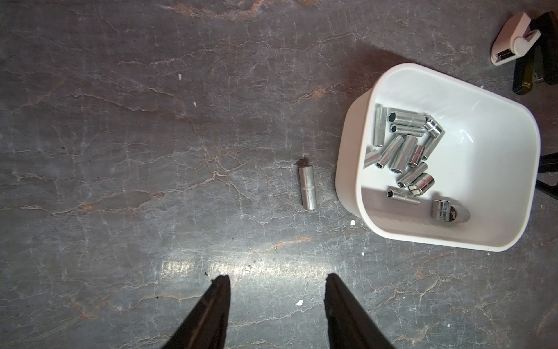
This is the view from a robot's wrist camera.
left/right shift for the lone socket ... right: 0.035 meters
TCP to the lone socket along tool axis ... 0.133 meters
